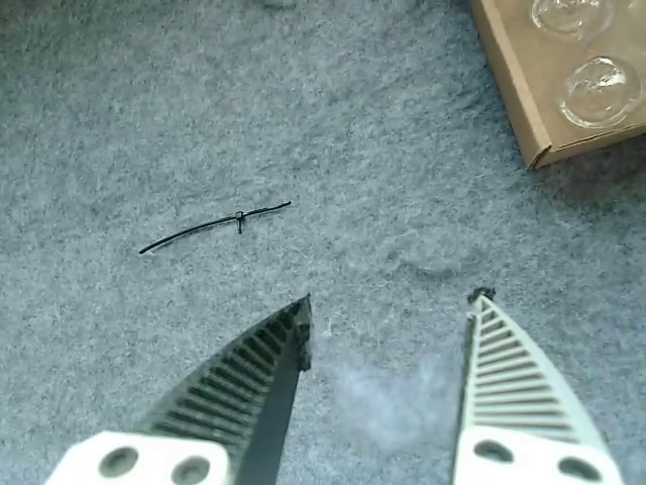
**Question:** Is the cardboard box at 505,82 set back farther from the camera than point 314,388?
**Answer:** No.

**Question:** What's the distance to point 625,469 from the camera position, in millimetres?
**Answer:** Its depth is about 219 mm.

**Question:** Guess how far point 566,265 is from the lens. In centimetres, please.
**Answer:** Estimated at 23.3 cm.

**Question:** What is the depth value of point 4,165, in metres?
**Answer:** Close to 0.344 m.

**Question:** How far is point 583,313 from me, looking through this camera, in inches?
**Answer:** Close to 9.1 in.

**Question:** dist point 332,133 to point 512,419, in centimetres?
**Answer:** Close to 21.3 cm.

